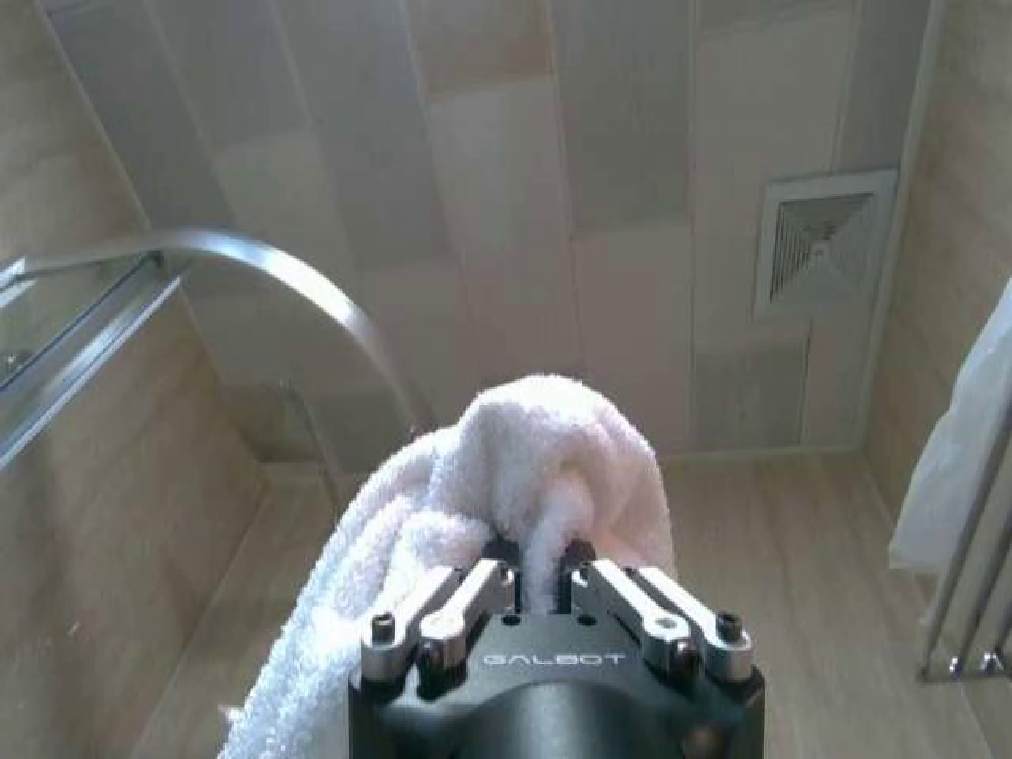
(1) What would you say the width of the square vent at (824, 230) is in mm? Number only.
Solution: 282
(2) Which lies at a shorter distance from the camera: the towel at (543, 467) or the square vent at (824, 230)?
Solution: towel
